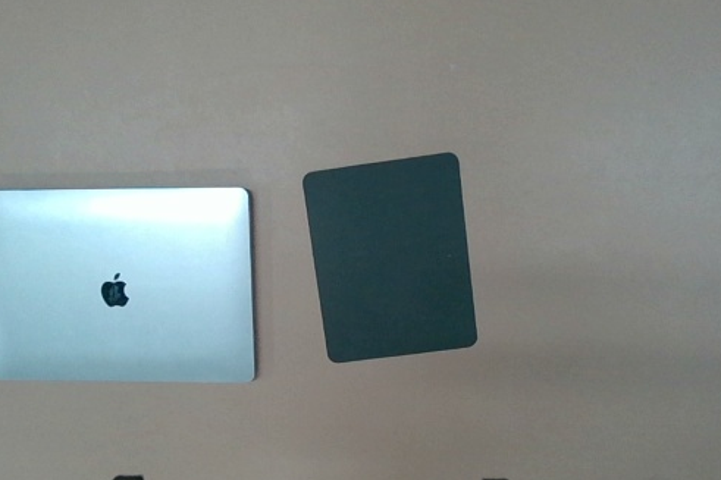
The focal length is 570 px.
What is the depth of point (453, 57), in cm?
57.7
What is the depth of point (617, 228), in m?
0.597
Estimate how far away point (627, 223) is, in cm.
59.6
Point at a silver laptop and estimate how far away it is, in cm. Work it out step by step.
Pixel: (113, 285)
Endpoints: (112, 190), (114, 380)
Span in the image = √((114 - 112)² + (380 - 190)²) = 190 px
Actual span ≈ 21.0 cm
Depth = focal length × actual span / span in the image = 570 × 21.0 / 190 = 63.0 cm
